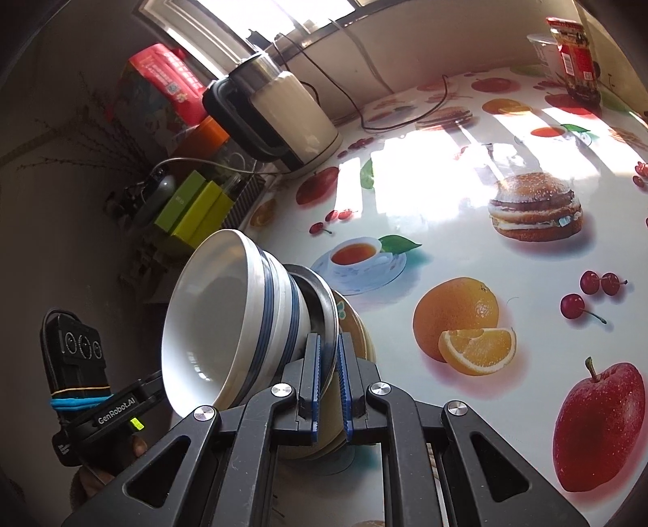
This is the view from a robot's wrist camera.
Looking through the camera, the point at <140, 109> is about 412 mm away.
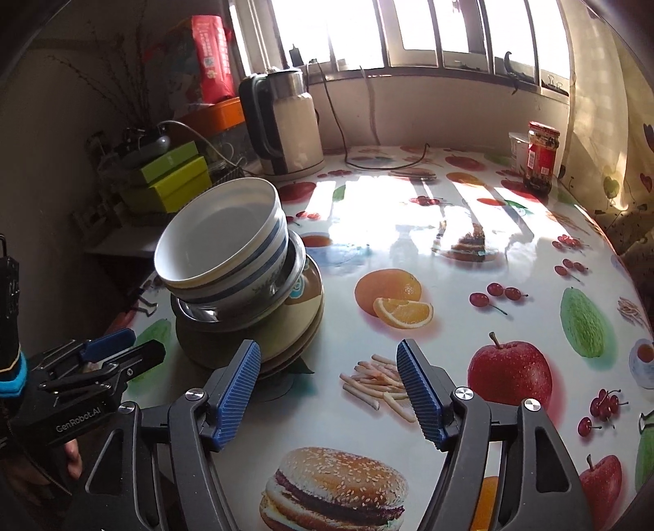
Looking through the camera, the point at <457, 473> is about 42 mm away.
